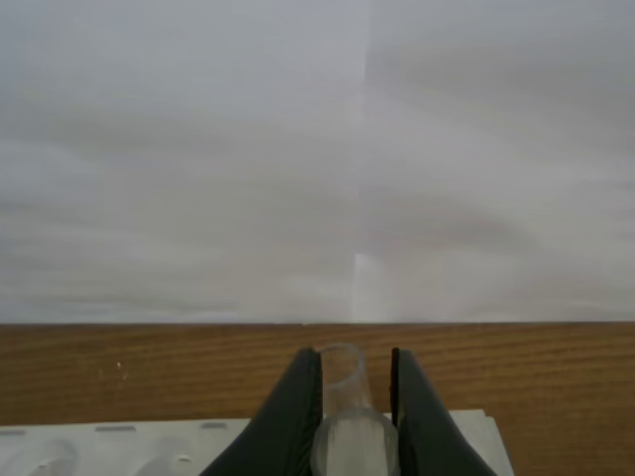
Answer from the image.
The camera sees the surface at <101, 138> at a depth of 24.5 cm.
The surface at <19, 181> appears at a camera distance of 26.1 cm.
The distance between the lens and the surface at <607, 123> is 22.8 cm.
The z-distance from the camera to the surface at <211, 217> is 26.7 cm.
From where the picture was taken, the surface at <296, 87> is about 22.6 cm away.
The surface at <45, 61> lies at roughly 22.5 cm from the camera.
